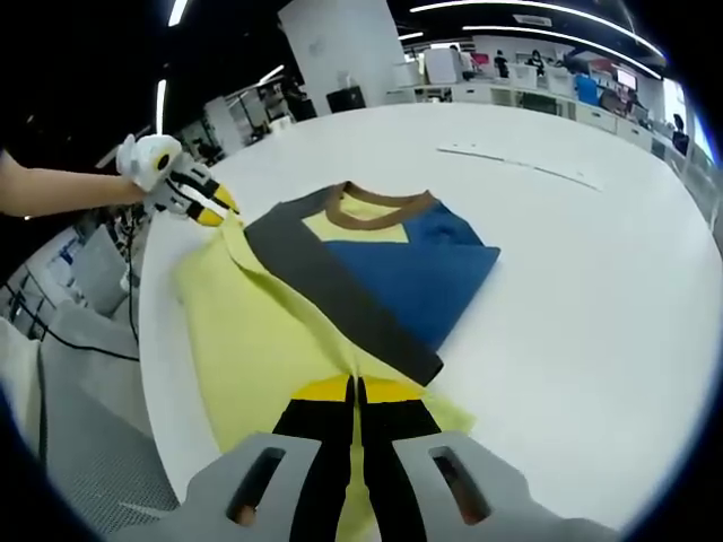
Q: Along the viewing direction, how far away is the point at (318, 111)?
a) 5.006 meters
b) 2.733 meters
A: b
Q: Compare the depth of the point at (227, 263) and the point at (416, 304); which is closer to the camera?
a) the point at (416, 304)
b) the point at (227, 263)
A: a
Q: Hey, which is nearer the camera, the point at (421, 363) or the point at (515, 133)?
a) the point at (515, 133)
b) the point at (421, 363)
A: b
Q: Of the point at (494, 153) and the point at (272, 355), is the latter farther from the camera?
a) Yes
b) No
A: b
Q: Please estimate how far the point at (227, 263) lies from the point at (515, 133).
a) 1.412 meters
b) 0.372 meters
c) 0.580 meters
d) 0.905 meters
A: c
